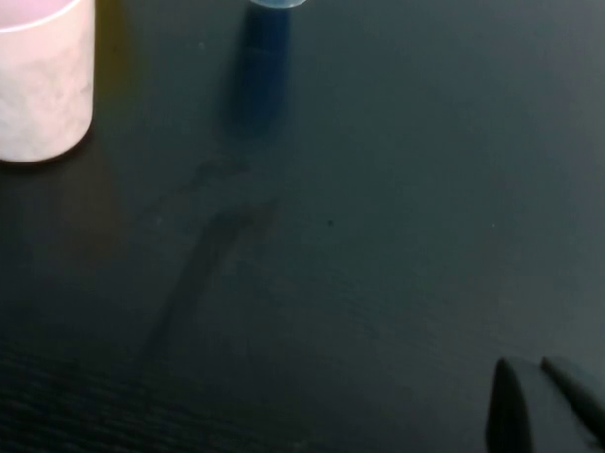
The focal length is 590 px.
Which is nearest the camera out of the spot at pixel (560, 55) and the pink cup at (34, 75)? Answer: pink cup at (34, 75)
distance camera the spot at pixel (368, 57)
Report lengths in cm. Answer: 38.2
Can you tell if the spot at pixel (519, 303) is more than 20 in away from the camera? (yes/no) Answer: no
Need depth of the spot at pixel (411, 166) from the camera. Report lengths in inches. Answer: 13.2
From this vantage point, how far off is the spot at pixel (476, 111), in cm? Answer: 37.2
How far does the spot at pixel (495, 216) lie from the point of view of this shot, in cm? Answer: 32.6
